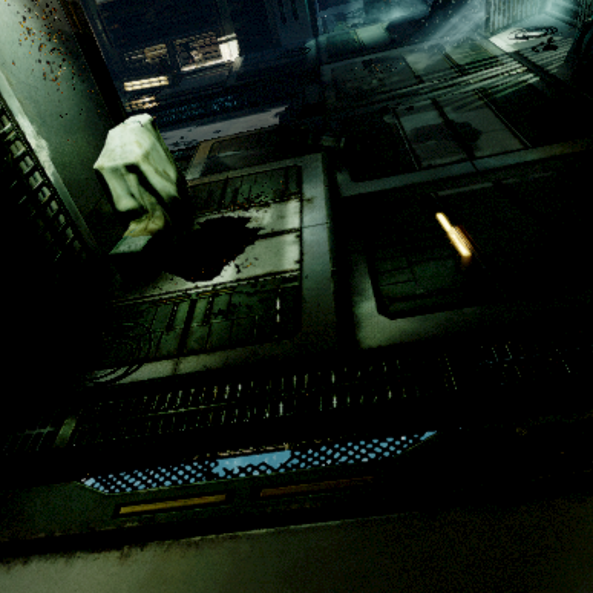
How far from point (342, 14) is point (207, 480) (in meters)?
18.7

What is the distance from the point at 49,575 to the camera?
7.63ft

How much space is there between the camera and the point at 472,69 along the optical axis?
375 inches

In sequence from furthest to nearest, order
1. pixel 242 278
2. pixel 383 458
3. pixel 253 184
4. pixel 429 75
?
pixel 429 75
pixel 253 184
pixel 242 278
pixel 383 458

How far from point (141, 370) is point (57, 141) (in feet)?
7.71

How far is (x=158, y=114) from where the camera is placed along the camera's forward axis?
12.8m

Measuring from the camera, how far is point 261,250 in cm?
445

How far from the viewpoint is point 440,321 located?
10.8 feet

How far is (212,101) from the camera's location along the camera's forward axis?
12.6 metres

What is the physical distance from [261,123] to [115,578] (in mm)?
11301

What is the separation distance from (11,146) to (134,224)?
3.65ft

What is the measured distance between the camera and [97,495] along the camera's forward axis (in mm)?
2607

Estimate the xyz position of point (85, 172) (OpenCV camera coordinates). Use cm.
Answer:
(-200, -114, 489)

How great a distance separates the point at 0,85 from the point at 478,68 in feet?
27.4

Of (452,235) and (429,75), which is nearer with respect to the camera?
(452,235)

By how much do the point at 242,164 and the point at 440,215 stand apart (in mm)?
4013

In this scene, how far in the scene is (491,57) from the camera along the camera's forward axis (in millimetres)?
9879

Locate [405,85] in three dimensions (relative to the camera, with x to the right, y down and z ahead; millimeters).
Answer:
(2048, -3874, 9617)

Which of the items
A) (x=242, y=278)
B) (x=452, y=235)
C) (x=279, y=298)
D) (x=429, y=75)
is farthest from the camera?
(x=429, y=75)

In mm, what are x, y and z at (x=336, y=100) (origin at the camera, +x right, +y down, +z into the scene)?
(776, -3661, 9816)

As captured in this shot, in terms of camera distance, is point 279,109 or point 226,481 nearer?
point 226,481

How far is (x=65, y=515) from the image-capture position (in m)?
2.54

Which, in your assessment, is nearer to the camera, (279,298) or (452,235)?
(279,298)
